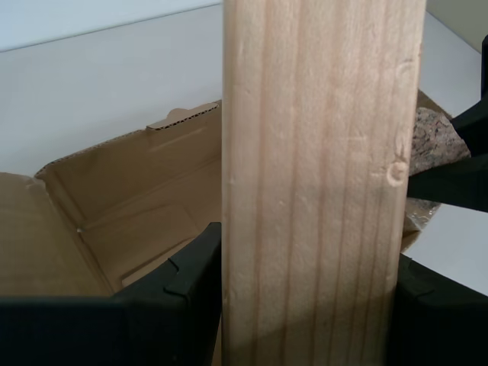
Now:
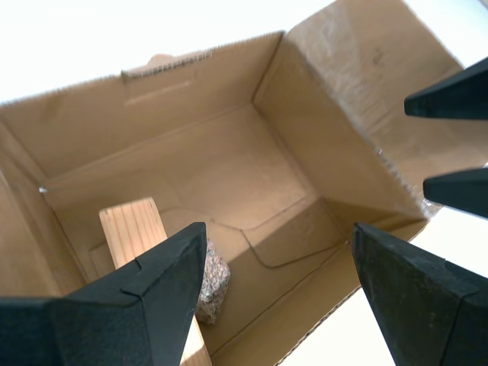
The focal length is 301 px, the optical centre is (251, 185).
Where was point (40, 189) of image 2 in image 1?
[78, 230]
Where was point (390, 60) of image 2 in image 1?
hidden
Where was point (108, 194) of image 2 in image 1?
[135, 230]
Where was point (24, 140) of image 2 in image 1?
[69, 188]
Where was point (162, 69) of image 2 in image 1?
[180, 121]
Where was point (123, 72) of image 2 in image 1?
[148, 127]
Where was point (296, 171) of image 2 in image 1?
hidden
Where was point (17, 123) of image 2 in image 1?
[66, 175]
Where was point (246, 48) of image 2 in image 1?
hidden
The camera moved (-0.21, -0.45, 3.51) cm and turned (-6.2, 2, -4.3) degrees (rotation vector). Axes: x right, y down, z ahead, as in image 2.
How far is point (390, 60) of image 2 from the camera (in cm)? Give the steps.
Match in image 1: hidden, so can't triangulate
Estimated depth ~ 23.0 cm
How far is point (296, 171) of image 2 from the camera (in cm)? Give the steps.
Match in image 1: hidden, so can't triangulate
Estimated depth ~ 32.7 cm
